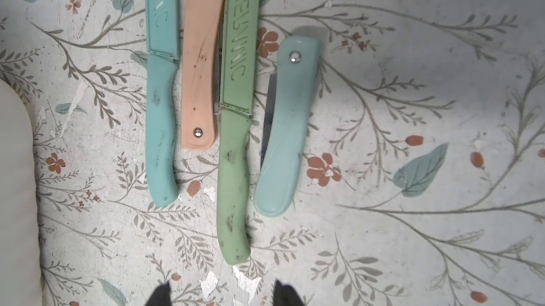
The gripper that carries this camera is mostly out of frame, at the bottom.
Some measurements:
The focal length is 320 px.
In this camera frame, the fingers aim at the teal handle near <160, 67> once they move up.
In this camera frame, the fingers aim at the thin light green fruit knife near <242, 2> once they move up.
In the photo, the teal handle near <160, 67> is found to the left of the gripper.
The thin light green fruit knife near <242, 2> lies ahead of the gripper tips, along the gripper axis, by 13 centimetres.
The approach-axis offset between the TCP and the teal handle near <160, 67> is 12 centimetres.
